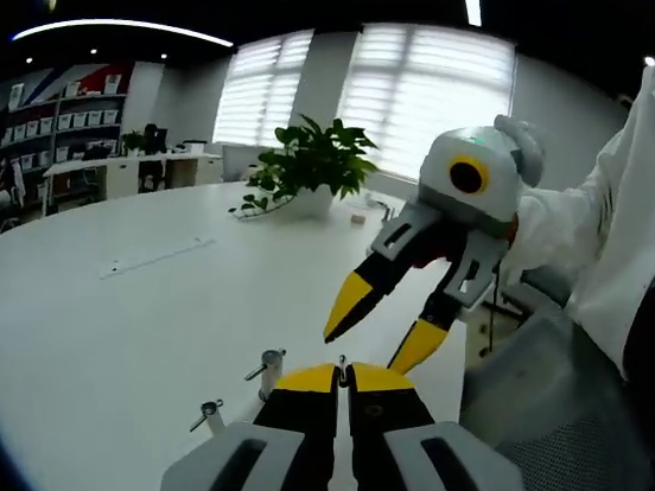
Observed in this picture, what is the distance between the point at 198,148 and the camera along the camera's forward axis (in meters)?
3.181

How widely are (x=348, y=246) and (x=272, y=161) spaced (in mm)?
392

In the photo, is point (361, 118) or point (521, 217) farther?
point (361, 118)

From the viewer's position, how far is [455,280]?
14.8cm

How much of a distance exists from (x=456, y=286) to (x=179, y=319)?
0.340m

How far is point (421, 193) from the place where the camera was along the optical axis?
0.181 m

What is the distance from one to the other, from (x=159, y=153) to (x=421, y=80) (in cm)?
331.1

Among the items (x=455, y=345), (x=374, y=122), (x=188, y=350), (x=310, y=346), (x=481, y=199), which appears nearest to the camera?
(x=481, y=199)

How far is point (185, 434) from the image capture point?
6.18 inches

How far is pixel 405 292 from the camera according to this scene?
0.508 m

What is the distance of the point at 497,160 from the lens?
0.115 meters

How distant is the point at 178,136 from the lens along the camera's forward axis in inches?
168.93

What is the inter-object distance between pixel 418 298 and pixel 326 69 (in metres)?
2.955

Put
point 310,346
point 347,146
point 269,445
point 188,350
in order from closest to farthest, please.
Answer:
point 269,445 → point 188,350 → point 310,346 → point 347,146

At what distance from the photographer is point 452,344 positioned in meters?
0.359

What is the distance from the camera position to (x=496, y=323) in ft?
6.028

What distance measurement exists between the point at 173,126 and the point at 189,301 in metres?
5.627

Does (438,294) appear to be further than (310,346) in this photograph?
No

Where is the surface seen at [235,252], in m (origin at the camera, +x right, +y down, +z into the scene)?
(-0.204, 0.013, 0.532)

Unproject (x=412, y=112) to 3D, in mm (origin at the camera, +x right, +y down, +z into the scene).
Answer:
(829, -1346, 2166)

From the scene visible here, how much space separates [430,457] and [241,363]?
0.880ft

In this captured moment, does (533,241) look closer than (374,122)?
Yes

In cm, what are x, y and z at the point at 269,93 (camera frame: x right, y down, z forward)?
(-82.9, -214.6, 301.3)
